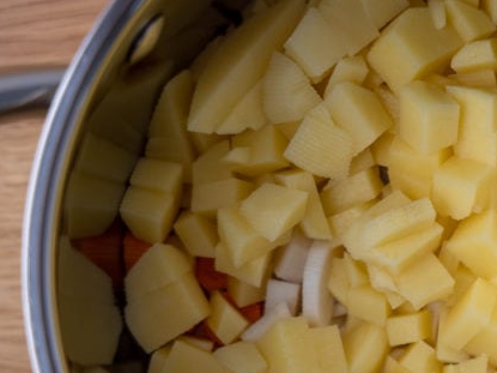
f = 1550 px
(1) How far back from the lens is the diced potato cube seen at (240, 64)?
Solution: 43.8 cm
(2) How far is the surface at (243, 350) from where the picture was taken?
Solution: 43.9 cm
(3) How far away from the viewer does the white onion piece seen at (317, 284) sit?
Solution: 44.8 cm
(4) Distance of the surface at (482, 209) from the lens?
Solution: 44.4 cm
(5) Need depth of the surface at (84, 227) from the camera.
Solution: 42.0 cm
